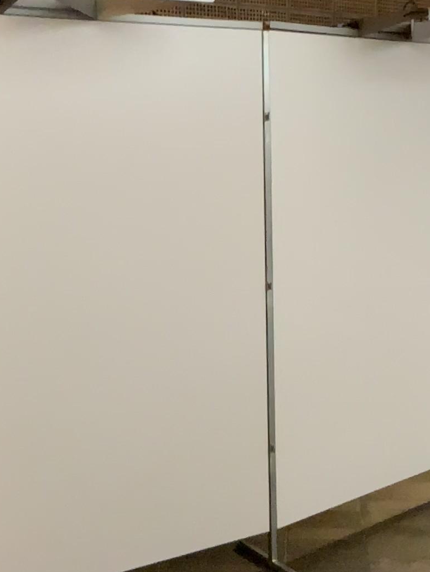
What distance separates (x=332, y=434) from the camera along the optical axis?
3445mm

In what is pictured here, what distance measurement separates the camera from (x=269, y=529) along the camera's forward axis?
3.32 meters

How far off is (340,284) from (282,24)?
995mm

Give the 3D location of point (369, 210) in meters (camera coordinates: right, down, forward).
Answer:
(0.60, -0.29, 3.43)

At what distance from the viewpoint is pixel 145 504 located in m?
3.04

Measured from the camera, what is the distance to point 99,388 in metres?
2.90

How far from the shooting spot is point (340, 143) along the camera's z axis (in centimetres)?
329

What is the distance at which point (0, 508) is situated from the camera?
2789 millimetres

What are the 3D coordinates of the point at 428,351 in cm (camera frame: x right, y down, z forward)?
(90, 28, 375)

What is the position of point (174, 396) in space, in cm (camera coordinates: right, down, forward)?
(-14, 38, 304)

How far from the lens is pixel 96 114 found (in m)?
2.76

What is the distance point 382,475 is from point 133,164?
5.59 feet

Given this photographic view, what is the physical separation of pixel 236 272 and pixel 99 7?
3.26 feet

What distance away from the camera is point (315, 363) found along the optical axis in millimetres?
3343

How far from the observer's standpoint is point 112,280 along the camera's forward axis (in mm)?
2871
